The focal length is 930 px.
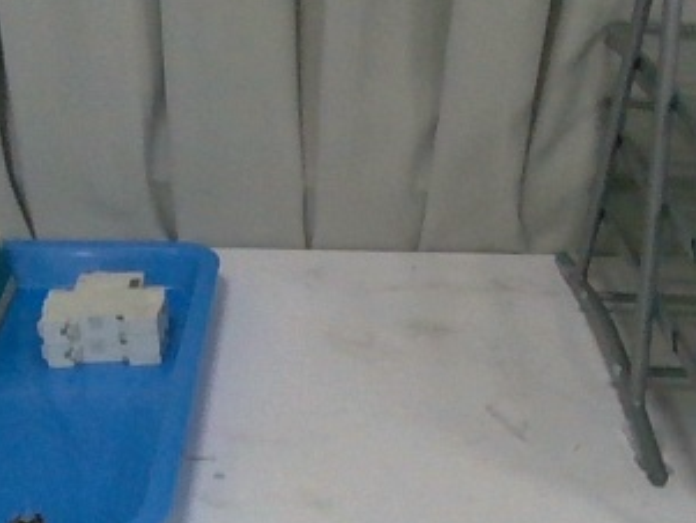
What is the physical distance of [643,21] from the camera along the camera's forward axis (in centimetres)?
57.8

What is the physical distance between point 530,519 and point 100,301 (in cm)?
30.6

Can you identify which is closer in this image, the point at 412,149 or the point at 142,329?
the point at 142,329

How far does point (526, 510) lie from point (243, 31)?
38.2cm

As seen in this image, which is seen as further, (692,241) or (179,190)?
(179,190)

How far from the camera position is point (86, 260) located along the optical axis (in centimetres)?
69.4

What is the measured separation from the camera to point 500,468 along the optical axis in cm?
52.4

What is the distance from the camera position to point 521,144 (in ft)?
2.315

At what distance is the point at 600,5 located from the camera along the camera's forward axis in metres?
0.658

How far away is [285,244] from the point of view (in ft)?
2.480

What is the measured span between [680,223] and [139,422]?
0.333 m

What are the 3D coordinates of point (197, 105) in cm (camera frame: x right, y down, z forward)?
(-11.1, -11.4, 69.1)

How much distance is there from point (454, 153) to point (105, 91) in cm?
26.3

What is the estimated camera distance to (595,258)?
0.749 m

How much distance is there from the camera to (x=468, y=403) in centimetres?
57.9

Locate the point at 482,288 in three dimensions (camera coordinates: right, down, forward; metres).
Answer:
(0.103, 0.021, 0.714)

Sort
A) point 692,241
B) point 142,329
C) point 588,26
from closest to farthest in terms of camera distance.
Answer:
point 692,241 → point 142,329 → point 588,26

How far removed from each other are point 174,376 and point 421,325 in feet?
0.639

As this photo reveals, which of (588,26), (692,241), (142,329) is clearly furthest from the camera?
(588,26)

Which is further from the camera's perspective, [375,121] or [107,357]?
[375,121]

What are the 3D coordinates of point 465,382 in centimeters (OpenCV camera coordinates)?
(7.7, 8.0, 60.0)

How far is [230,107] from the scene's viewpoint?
27.26 inches

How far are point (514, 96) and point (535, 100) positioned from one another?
0.026 m
